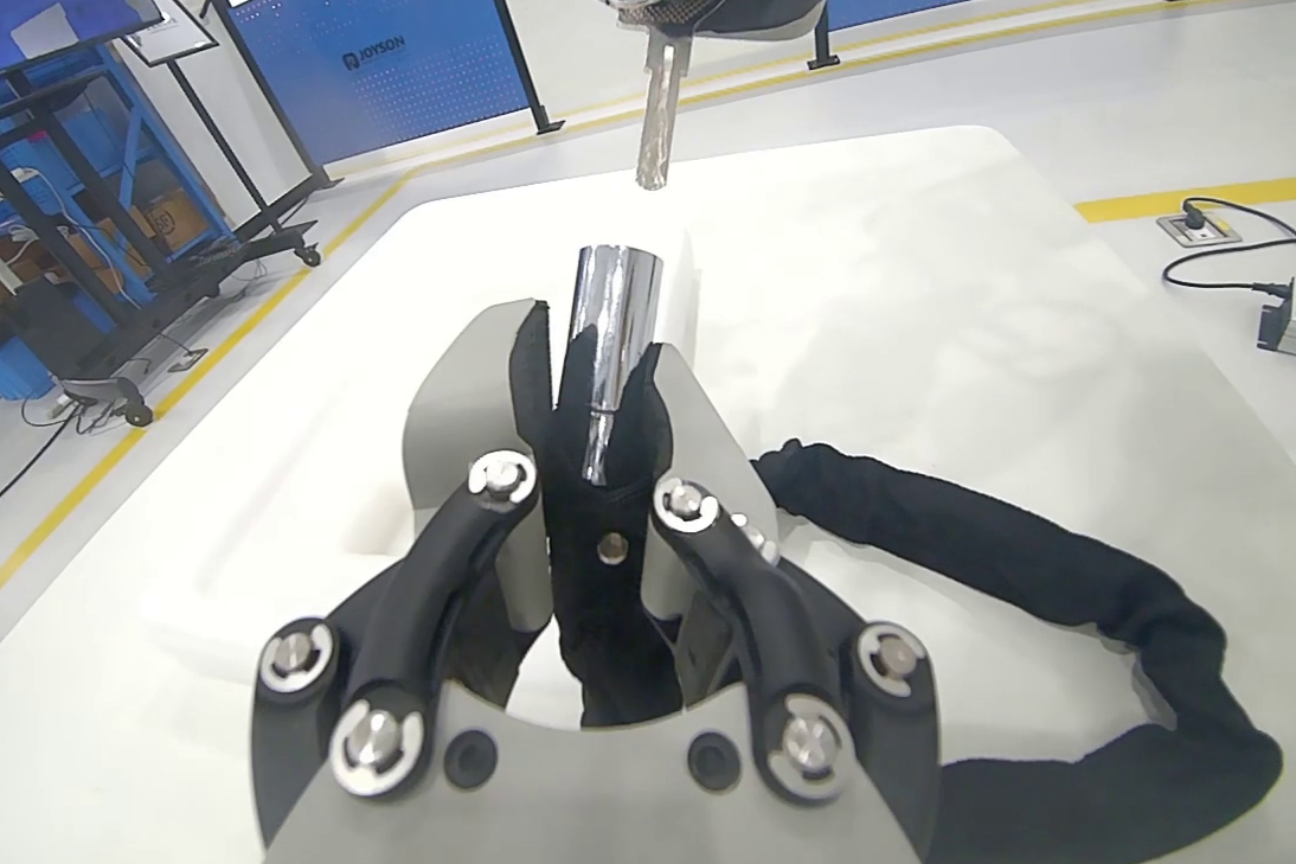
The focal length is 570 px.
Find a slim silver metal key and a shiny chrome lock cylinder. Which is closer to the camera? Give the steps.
Slim silver metal key: at (658, 115), depth ≈ 13.7 cm
Shiny chrome lock cylinder: at (613, 344), depth ≈ 11.4 cm
Depths: 11.4 < 13.7
Answer: shiny chrome lock cylinder
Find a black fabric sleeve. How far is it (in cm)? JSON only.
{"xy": [1059, 577], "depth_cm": 17.6}
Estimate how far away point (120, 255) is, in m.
2.324
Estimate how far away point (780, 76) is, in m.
2.717
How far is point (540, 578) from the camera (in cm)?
9.3
